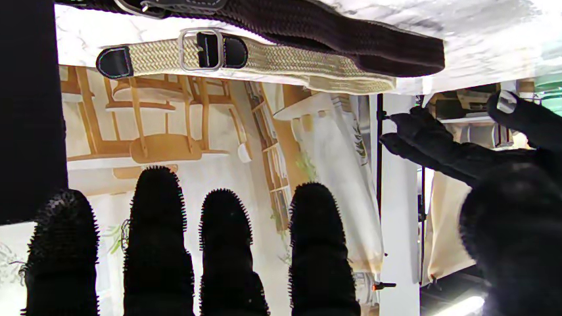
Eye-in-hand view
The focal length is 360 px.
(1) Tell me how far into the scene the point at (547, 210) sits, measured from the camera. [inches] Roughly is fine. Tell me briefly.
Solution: I'd estimate 3 in.
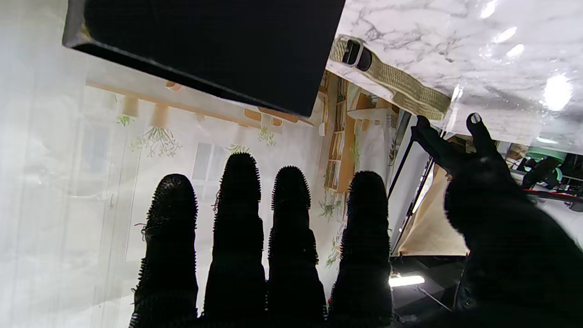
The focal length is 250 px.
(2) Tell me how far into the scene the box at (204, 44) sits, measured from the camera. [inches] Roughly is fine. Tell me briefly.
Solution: I'd estimate 5 in.
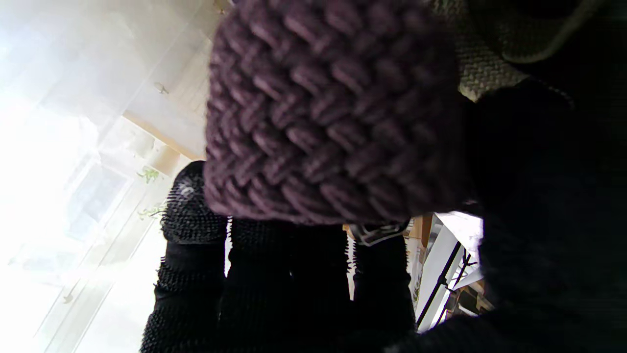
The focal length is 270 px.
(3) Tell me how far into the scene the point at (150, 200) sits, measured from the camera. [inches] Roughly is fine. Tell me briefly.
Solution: I'd estimate 15 in.
